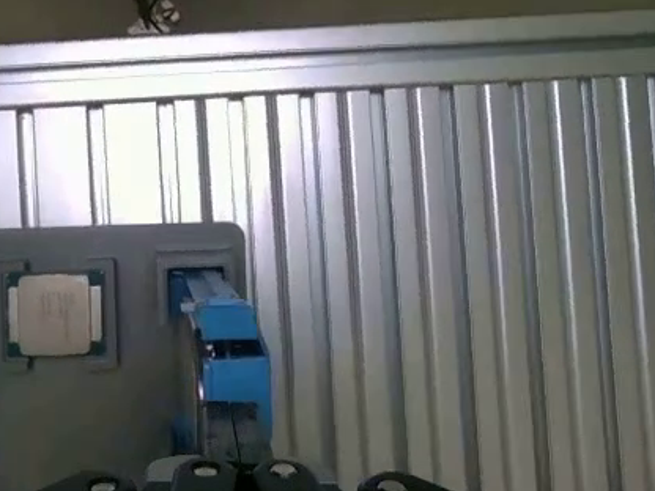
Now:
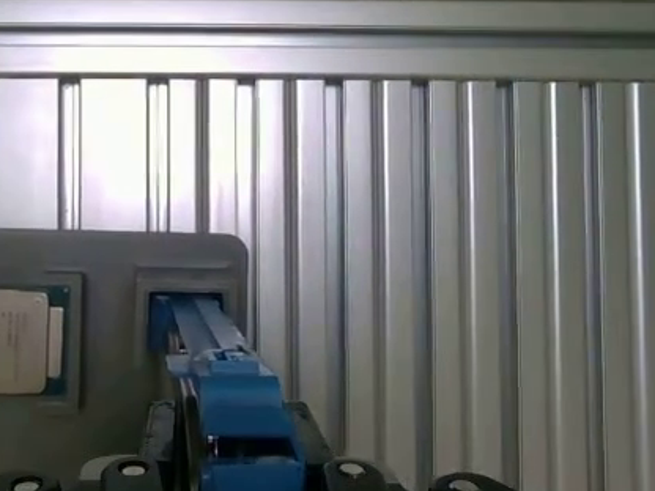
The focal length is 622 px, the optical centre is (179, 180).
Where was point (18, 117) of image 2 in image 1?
[55, 138]
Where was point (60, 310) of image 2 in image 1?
[98, 288]
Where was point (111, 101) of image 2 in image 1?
[129, 121]
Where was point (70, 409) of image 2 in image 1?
[110, 365]
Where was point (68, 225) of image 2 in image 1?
[100, 222]
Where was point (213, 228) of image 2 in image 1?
[215, 218]
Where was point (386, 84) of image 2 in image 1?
[350, 94]
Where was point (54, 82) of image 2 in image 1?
[82, 108]
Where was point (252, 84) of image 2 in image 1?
[241, 100]
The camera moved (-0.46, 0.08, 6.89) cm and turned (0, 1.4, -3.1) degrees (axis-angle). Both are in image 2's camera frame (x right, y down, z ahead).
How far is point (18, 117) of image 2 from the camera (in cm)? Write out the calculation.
Match in image 1: (55, 138)
Lens distortion: small
With the camera's turn undone = (55, 138) rotated by (0, -1.4, 3.1) degrees = (42, 131)
Shift in x = 42 - 18 = 24 px
Pixels from centre = 42 - 179 = -137 px
Depth = (focal length · move right - pixels from centre · move ahead) / shift = (622 · (-0.46) - (-137) · 6.89) / 24 = (-286.12 - (-943.93)) / 24 = 657.81 / 24 = 27.4 cm
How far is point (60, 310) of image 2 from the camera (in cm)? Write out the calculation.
Match in image 1: (98, 288)
Lens distortion: small
With the camera's turn undone = (98, 288) rotated by (0, -1.4, 3.1) degrees = (77, 283)
Shift in y = 283 - 310 = -27 px
Pixels from centre = 283 - 180 = 103 px
Depth = (focal length · move down - pixels from centre · move ahead) / shift = (622 · 0.08 - 103 · 6.89) / (-27) = (49.76 - 709.67) / (-27) = -659.91 / (-27) = 24.4 cm
